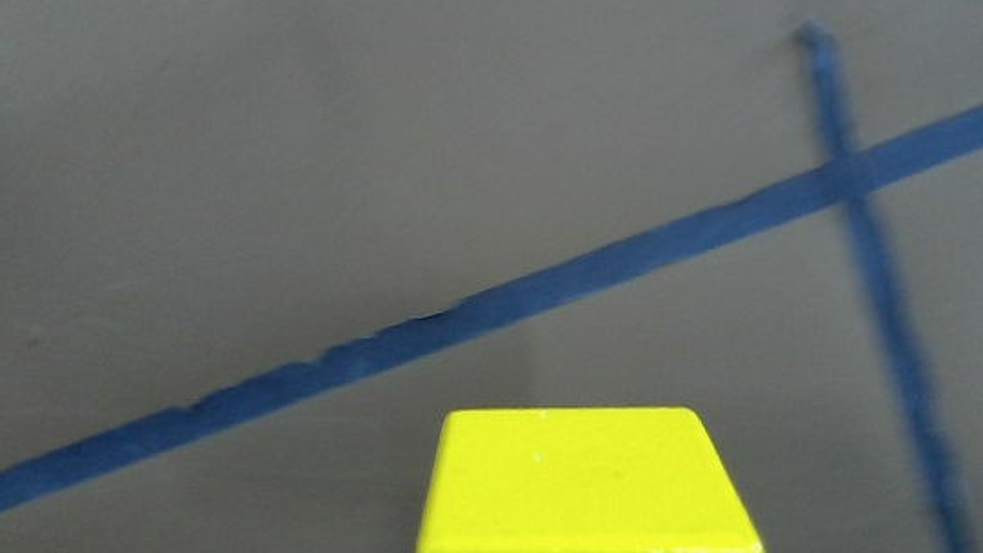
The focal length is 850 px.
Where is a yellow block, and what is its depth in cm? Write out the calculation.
Position in the image: (546, 493)
Edges: (429, 495), (736, 495)
Span in the image = 736 − 429 = 307 px
Real span ≈ 4.8 cm
Depth = focal length × real span / span in the image = 850 × 4.8 / 307 = 13.3 cm
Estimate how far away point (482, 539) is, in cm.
12.2
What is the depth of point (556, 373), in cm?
20.2
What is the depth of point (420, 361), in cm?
20.1
